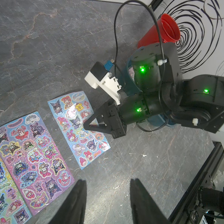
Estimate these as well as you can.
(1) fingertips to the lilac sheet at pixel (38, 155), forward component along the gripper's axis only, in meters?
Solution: 0.132 m.
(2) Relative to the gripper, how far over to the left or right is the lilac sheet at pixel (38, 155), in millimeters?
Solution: Left: 143 mm.
